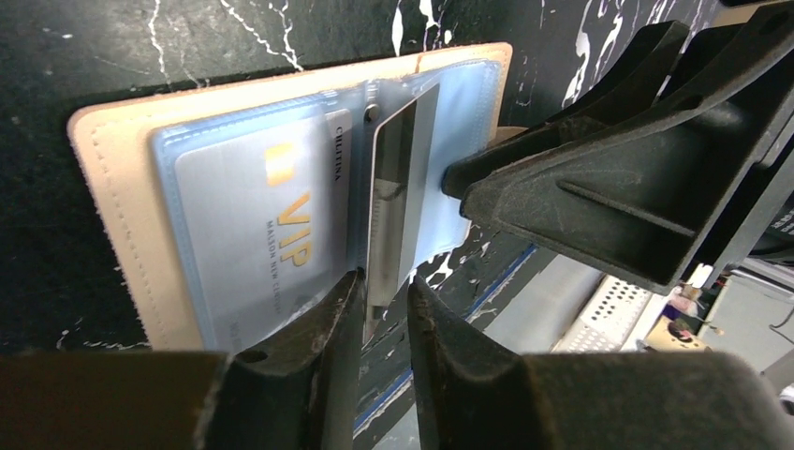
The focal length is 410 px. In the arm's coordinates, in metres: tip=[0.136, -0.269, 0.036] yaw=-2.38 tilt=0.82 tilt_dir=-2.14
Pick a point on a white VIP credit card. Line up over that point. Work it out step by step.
White VIP credit card: at (263, 183)
Going straight down, the gripper lands at: (357, 258)
Gap right in the picture ≈ -0.030 m
Gap up in the picture ≈ 0.048 m
Picture right, in the arm's axes = (cos(yaw), sin(yaw)) = (cos(-2.38), sin(-2.38)) = (-0.724, -0.690)
Picture up, in the arm's axes = (-sin(yaw), cos(yaw)) = (0.690, -0.724)
Move = gap right × picture right + gap up × picture up = -0.030 × (-0.724, -0.690) + 0.048 × (0.690, -0.724) = (0.055, -0.014) m
New position = tip + move = (0.136, -0.269) + (0.055, -0.014) = (0.191, -0.283) m
Distance to move = √(0.055² + (-0.014)²) = 0.057 m
Lined up before moving (within 0.02 m)? 0.057 ≥ 0.02, so no
